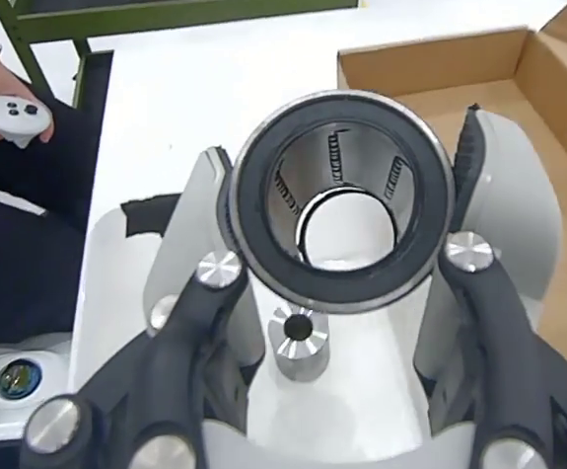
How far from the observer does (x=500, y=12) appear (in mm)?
548

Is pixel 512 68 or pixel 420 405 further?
pixel 512 68

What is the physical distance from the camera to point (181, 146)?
473mm

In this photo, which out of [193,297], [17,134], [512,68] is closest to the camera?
[193,297]

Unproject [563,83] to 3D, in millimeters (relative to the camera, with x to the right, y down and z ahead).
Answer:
(263, -139, 396)

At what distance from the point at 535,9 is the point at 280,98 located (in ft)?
1.226

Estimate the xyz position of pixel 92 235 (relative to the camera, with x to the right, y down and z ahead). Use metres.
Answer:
(-0.113, -0.001, 0.303)

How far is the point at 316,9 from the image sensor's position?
888 mm

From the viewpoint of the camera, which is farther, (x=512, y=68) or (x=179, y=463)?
(x=512, y=68)

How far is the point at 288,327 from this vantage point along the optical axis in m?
0.312

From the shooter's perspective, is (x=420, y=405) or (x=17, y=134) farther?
(x=17, y=134)

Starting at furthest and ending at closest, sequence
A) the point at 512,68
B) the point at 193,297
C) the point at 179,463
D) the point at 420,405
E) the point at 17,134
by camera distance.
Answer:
the point at 17,134 → the point at 512,68 → the point at 420,405 → the point at 193,297 → the point at 179,463

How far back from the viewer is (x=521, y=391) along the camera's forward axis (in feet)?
0.222

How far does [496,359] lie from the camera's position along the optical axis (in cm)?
7.2

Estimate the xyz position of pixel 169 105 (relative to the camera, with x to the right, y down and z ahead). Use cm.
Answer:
(-12.3, -13.6, 50.5)

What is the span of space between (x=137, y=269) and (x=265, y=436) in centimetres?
13.9

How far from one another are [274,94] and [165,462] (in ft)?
1.538

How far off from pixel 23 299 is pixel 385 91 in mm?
484

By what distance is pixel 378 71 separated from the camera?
17.45 inches

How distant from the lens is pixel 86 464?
7.4 centimetres

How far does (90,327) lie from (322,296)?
21.7cm

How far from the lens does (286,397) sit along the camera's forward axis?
1.107 ft
